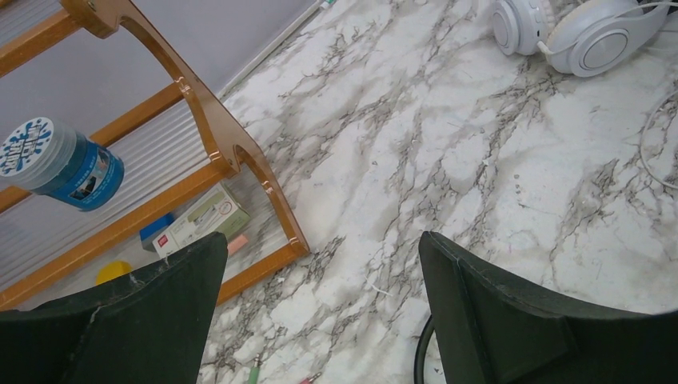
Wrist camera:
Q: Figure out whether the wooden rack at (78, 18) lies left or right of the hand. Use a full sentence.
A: The side of the gripper that the wooden rack is on is the left.
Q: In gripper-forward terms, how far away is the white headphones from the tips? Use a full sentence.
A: The white headphones lie ahead of the gripper tips, along the gripper axis, by 0.284 m.
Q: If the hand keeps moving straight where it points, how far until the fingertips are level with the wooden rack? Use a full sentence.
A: In the pointing direction, the distance still to close between the jaws and the wooden rack is 0.131 m.
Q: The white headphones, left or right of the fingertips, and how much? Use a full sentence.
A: The left/right gap between the gripper fingers and the white headphones measures 0.289 m to the right.
